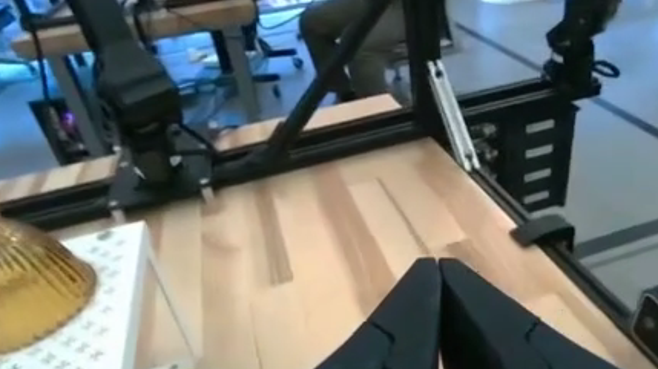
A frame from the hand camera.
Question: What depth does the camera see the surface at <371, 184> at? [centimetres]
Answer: roughly 67.6cm

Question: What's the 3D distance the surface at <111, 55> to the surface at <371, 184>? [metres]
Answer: roughly 0.351m

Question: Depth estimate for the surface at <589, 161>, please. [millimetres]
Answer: roughly 2350mm

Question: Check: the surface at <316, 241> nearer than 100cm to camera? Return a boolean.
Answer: true

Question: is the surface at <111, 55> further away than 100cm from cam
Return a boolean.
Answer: false

